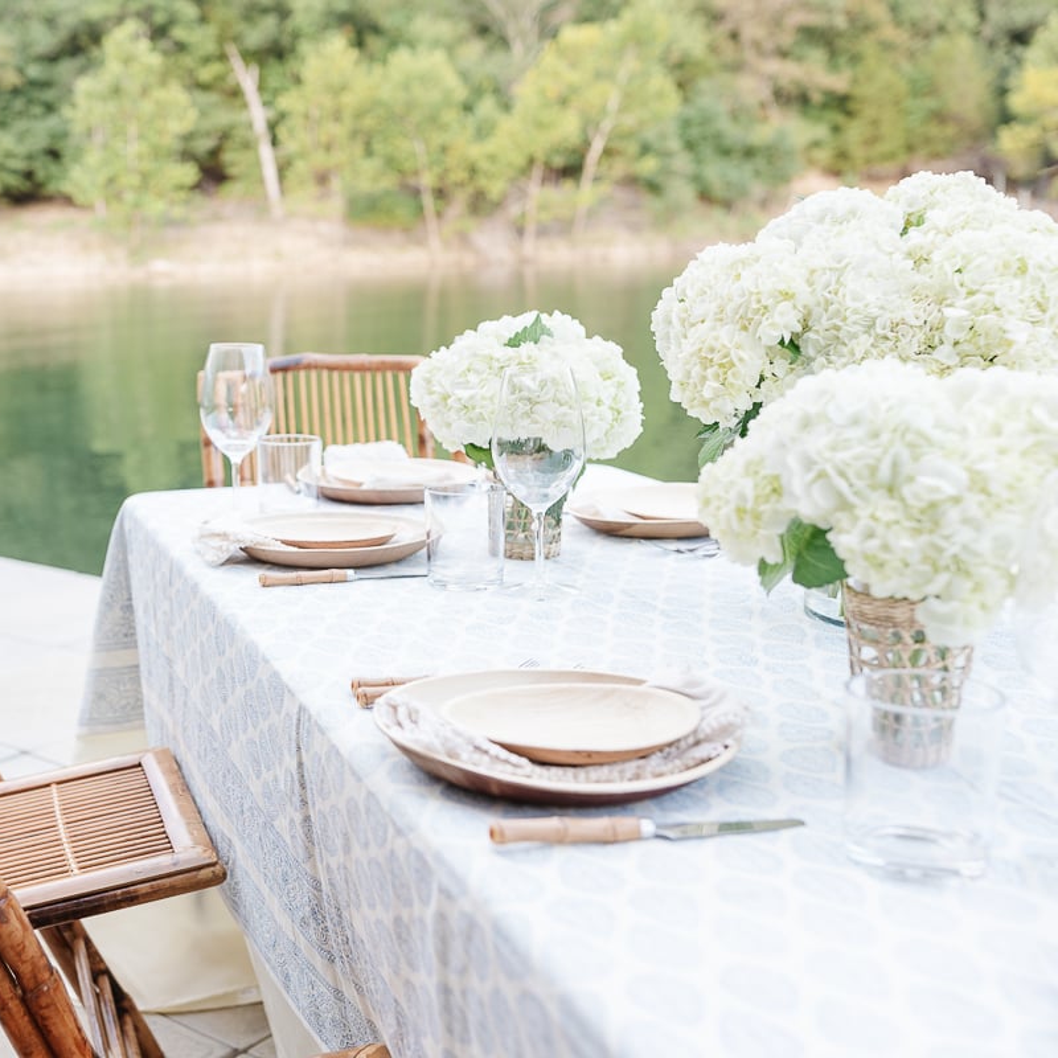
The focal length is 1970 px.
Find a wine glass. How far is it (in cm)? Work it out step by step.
Pixel: (537, 446)
Edges: (537, 595), (541, 364)
Span in the image = √((541 - 537)² + (595 - 364)²) = 231 px
Real span ≈ 22.6 cm
Distance from the camera = focal length · real span / span in the image = 1970 · 22.6 / 231 = 192.7 cm
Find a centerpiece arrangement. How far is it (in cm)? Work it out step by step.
Pixel: (479, 390)
Edges: (413, 384), (640, 410)
Span in the image = √((640 - 413)² + (410 - 384)²) = 228 px
Real span ≈ 25.6 cm
Distance from the camera = focal length · real span / span in the image = 1970 · 25.6 / 228 = 221.2 cm
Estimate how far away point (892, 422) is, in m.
1.41
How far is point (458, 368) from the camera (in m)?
2.19
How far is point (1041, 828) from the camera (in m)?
1.42
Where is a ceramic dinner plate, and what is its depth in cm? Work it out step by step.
Pixel: (511, 780)
Edges: (377, 710), (720, 769)
Span in the image = √((720 - 377)² + (769 - 710)²) = 348 px
Real span ≈ 26.0 cm
Distance from the camera = focal length · real span / span in the image = 1970 · 26.0 / 348 = 147.2 cm
